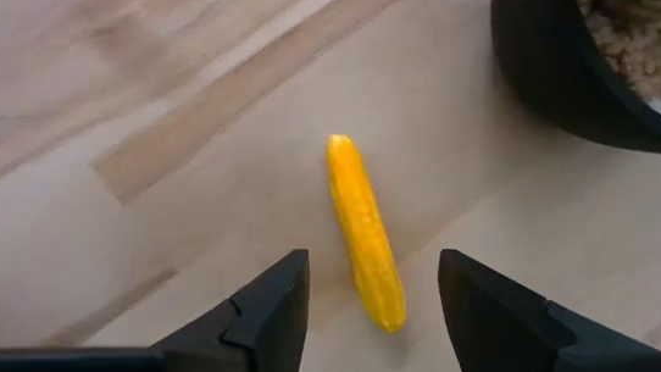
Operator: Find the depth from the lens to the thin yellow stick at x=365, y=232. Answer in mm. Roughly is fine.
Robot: 127
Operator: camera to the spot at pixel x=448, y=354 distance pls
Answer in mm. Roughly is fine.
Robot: 144
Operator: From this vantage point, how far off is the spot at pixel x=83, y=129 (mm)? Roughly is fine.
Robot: 130
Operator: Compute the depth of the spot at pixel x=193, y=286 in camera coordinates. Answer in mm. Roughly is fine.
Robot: 133
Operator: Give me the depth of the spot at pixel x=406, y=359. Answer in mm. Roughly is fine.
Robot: 142
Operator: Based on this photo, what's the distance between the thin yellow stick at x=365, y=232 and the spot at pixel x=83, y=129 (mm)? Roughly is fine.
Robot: 96
